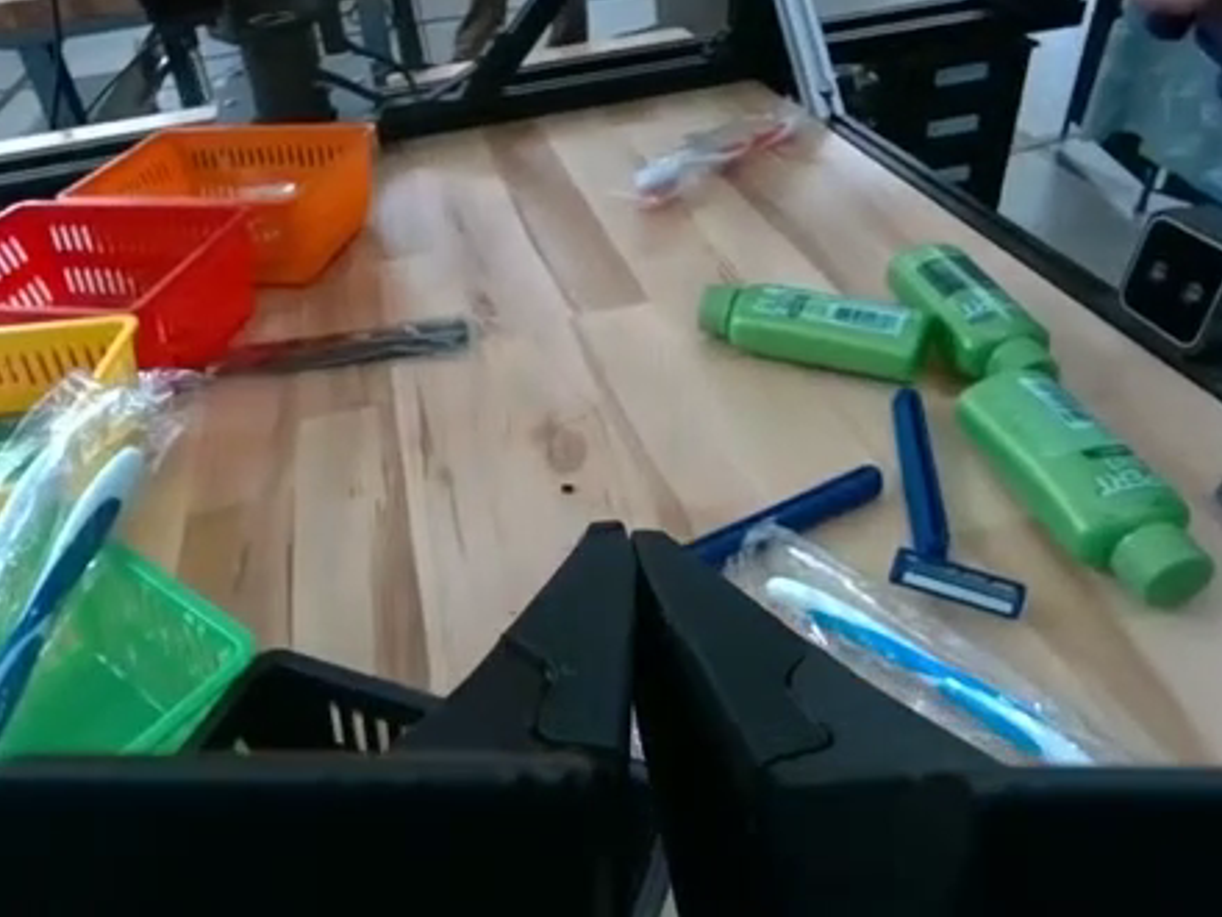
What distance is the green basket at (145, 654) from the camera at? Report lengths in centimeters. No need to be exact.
28
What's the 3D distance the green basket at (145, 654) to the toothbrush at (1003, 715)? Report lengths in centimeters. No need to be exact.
25
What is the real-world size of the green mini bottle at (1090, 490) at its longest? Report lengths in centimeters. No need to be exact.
10
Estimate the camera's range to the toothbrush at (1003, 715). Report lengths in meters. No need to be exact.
0.25
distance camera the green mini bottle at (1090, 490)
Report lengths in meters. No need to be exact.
0.29
